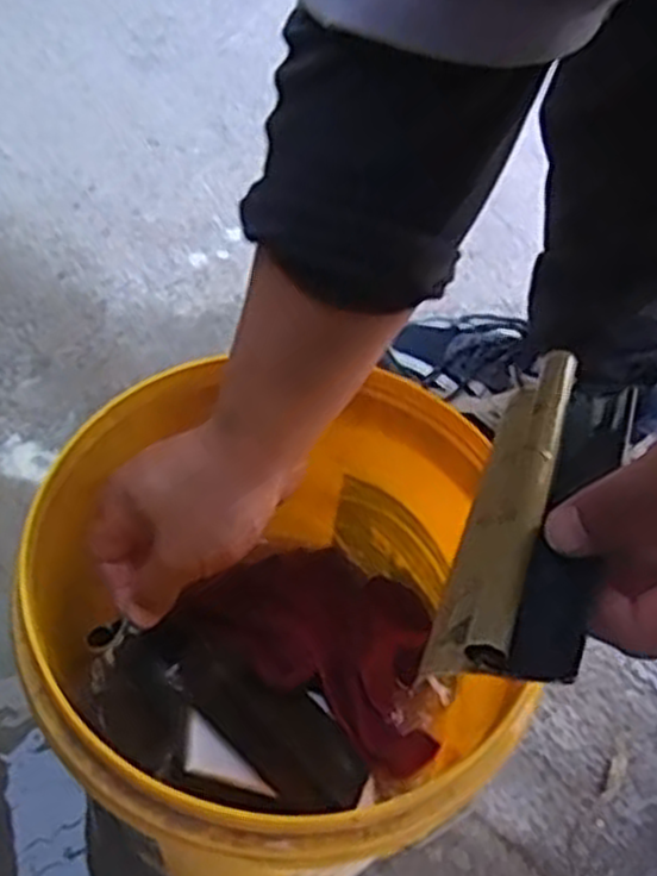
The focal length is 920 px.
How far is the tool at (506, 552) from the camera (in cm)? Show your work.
Edges: (568, 352), (471, 673)
Actual size across the line of sight ≈ 12.9 cm
Apparent size = √((568 - 471)² + (673 - 352)²) = 335 px
Depth = focal length × actual size / apparent size = 920 × 12.9 / 335 = 35.4 cm
